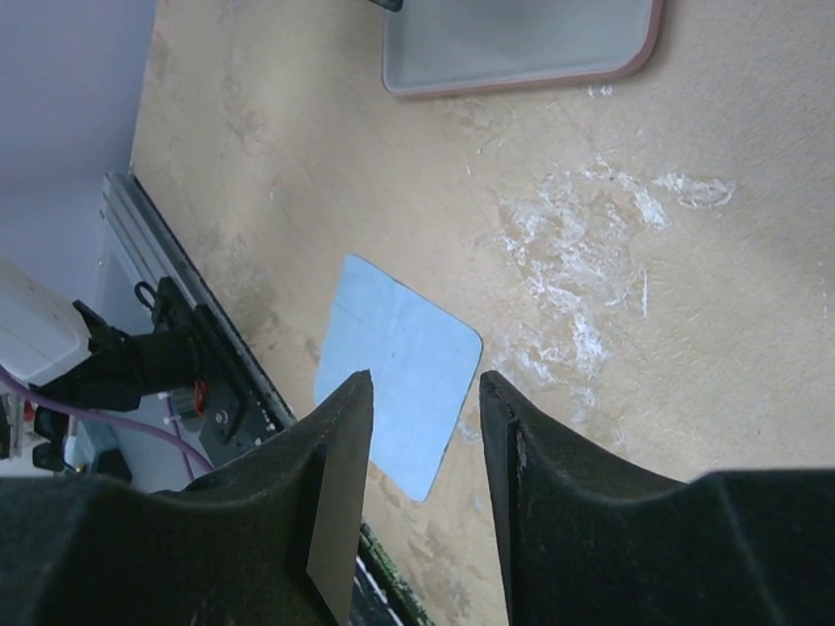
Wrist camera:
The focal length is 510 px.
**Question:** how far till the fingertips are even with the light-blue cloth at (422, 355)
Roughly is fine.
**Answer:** The remaining forward travel before the fingers are even with the light-blue cloth at (422, 355) is 0.11 metres.

